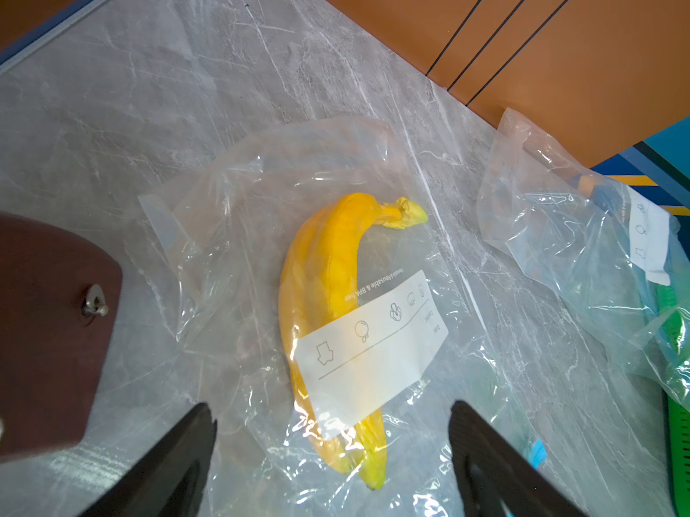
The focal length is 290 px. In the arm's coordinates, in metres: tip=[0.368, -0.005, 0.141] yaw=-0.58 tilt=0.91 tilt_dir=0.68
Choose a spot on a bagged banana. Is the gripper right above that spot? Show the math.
Bagged banana: pixel (331, 334)
Spot straight below the gripper: (268, 395)
Gap right in the image: about 0.021 m
Gap up in the image: about 0.032 m
Image right, in the arm's axes = (cos(yaw), sin(yaw)) = (cos(-0.58), sin(-0.58)) = (0.836, -0.548)
Image up, in the arm's axes = (-sin(yaw), cos(yaw)) = (0.548, 0.836)
Move = gap right * image right + gap up * image up = 0.021 * (0.836, -0.548) + 0.032 * (0.548, 0.836) = (0.035, 0.015) m
Target = tip + move = (0.368, -0.005) + (0.035, 0.015) = (0.403, 0.010) m
Length of the move = sqrt(0.035^2 + 0.015^2) = 0.038 m
Lined up (within 0.02 m)? 0.038 >= 0.02, so no
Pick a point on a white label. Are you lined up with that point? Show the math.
White label: pixel (369, 354)
Spot straight below the gripper: (268, 395)
Gap right in the image: about 0.045 m
Gap up in the image: about 0.022 m
Image right, in the arm's axes = (cos(yaw), sin(yaw)) = (cos(-0.58), sin(-0.58)) = (0.836, -0.548)
Image up, in the arm's axes = (-sin(yaw), cos(yaw)) = (0.548, 0.836)
Move = gap right * image right + gap up * image up = 0.045 * (0.836, -0.548) + 0.022 * (0.548, 0.836) = (0.050, -0.006) m
Target = tip + move = (0.368, -0.005) + (0.050, -0.006) = (0.418, -0.011) m
Length of the move = sqrt(0.050^2 + (-0.006)^2) = 0.050 m
Lined up (within 0.02 m)? 0.050 >= 0.02, so no
